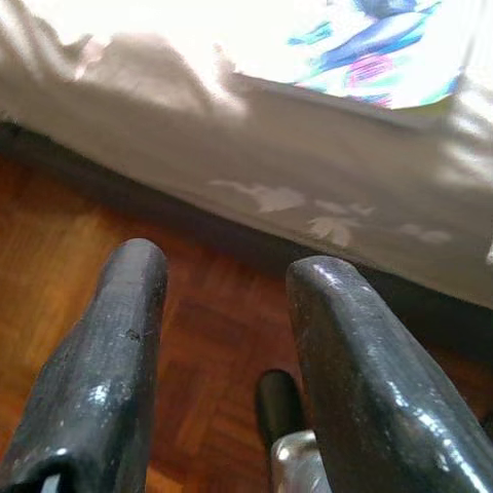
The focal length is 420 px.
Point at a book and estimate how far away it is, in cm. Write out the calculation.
Position in the image: (381, 59)
Edges: (234, 63), (464, 63)
Apparent span = 464 − 234 = 230 px
True span ≈ 16.3 cm
Depth = focal length × true span / apparent span = 420 × 16.3 / 230 = 29.8 cm
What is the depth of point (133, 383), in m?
0.057
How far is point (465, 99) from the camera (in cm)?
28.1
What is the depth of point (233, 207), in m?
0.477
